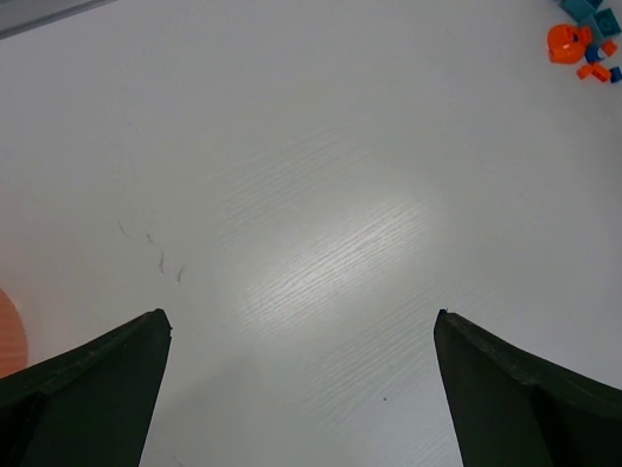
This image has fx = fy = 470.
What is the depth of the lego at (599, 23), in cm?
51.7
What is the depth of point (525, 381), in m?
0.087
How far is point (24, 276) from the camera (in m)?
0.339
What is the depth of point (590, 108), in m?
0.508
